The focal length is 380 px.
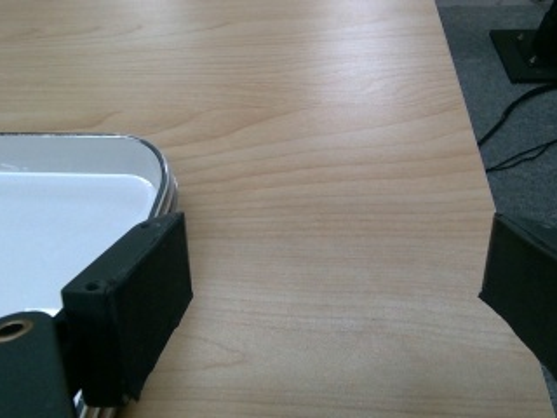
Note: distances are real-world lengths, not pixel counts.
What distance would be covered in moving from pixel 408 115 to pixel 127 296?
0.176 metres

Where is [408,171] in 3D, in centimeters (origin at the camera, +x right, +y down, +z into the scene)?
(6.2, -1.8, 17.8)

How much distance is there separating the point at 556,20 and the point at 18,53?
1.438 meters

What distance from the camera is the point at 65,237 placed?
0.173m

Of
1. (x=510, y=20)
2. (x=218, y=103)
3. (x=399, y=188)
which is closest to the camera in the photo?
(x=399, y=188)

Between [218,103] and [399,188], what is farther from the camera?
[218,103]

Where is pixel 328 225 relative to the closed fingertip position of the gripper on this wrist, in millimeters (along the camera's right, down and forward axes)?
(5, 1, 55)

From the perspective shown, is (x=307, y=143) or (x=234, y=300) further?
(x=307, y=143)

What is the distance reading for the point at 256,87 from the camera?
22.9 cm

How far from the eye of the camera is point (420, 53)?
23.1cm

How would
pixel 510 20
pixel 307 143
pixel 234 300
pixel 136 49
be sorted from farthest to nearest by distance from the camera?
pixel 510 20
pixel 136 49
pixel 307 143
pixel 234 300

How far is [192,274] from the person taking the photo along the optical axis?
0.161 meters

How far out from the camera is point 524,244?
0.077m

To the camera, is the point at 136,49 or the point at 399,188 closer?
the point at 399,188

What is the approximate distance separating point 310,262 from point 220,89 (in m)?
0.129

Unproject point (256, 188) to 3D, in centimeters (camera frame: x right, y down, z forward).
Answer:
(-1.0, -1.0, 18.3)

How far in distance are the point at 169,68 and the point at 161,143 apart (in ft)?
0.226

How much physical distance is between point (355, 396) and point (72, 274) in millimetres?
123

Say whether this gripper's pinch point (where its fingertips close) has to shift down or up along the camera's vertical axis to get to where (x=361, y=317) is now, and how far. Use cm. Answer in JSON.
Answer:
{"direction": "down", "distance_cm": 3.4}

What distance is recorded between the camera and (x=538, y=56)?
1.205 metres

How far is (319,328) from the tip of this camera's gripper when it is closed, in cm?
4.8

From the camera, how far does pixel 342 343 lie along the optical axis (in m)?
0.136

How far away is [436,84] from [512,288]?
164mm

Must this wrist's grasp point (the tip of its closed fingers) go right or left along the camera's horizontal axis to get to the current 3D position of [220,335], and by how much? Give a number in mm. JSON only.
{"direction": "left", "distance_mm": 39}

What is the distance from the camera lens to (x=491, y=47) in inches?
51.98

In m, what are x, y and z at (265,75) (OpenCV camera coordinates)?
(-0.008, -0.082, 0.235)

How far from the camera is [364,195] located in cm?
17.3
